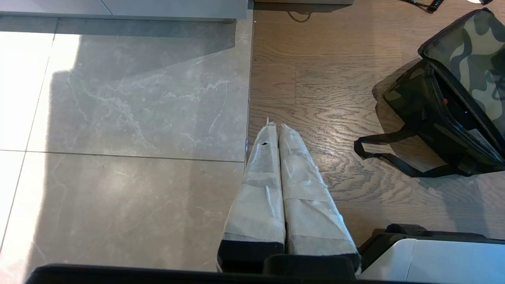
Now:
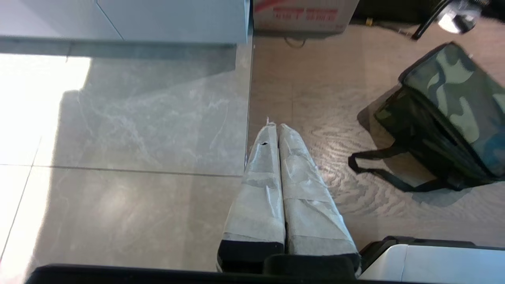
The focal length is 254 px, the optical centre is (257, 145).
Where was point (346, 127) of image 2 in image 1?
[353, 110]
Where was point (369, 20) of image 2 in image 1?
out of view
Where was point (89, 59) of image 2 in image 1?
[78, 36]
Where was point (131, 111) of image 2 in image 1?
[125, 93]
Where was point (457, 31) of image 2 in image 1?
[478, 2]
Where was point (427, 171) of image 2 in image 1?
[437, 156]
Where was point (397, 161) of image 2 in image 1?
[405, 145]
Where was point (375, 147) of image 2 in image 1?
[383, 131]
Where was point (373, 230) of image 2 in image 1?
[376, 216]
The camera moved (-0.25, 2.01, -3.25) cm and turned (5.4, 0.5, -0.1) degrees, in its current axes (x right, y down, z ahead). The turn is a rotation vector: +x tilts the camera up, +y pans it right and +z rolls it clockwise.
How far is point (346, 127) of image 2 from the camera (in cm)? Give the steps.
In image 1: (353, 110)
Lens distortion: small
Corrected for the turn = (353, 110) rotated by (-5.4, -0.5, 0.1) degrees = (350, 134)
Disparity in y = 134 − 127 = 7 px, too small to triangulate
Depth ≈ 74.1 cm
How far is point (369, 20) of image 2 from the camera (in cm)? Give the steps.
In image 1: out of view, so can't triangulate
Depth ≈ 84.5 cm
